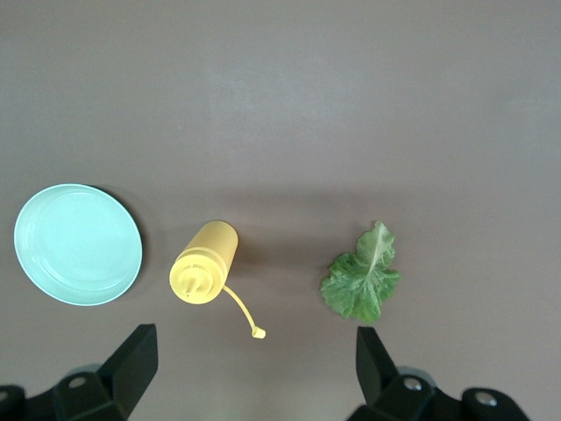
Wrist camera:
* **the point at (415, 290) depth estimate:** 568 mm
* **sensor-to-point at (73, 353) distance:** 593 mm
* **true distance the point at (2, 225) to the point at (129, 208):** 212 mm
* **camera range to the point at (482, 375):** 601 mm
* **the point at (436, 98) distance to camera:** 504 mm
